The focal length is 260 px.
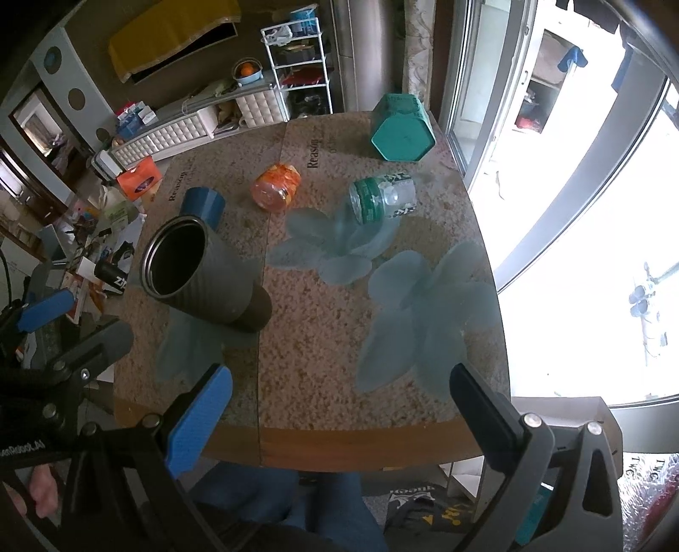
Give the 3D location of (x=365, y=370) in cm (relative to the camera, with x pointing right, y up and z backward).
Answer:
(2.7, -9.6, -29.8)

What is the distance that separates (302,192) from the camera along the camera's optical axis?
0.403 m

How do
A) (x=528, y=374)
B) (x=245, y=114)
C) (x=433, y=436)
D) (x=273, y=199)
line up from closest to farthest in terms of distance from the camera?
(x=433, y=436) → (x=273, y=199) → (x=528, y=374) → (x=245, y=114)

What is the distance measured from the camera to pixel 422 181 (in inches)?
15.27

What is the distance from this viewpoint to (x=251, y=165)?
1.462ft

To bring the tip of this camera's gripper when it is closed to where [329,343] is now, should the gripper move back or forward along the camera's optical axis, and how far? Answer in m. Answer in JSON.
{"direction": "forward", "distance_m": 0.185}

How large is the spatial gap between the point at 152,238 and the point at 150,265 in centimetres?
2.4

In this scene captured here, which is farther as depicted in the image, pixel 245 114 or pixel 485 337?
pixel 245 114

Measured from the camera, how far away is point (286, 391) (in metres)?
0.298

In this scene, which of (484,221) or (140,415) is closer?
(140,415)

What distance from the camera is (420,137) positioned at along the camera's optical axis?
1.158 ft

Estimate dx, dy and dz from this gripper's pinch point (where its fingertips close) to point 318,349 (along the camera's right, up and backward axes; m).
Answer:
(-0.031, -0.037, -0.184)

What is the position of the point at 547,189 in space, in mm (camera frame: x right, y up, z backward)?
(1326, 650, -1204)

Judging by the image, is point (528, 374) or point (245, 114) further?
point (245, 114)

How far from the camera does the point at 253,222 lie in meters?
0.392

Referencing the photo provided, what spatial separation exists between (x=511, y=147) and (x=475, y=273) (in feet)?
5.650

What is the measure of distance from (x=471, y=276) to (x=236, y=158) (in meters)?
0.494

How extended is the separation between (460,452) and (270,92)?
6.105 ft

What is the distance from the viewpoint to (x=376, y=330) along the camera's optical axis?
314mm

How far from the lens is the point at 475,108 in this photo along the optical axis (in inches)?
47.18

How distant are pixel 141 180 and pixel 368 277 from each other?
96.3 centimetres

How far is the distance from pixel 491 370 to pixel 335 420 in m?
0.203

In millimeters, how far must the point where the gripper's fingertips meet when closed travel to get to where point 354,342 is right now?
185

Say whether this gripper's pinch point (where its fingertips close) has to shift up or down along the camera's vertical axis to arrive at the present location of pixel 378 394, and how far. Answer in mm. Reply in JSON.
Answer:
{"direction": "down", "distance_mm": 86}

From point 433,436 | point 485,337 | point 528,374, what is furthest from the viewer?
point 528,374

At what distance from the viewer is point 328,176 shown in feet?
1.345

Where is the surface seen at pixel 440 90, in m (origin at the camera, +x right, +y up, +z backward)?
(0.583, 1.181, -1.129)
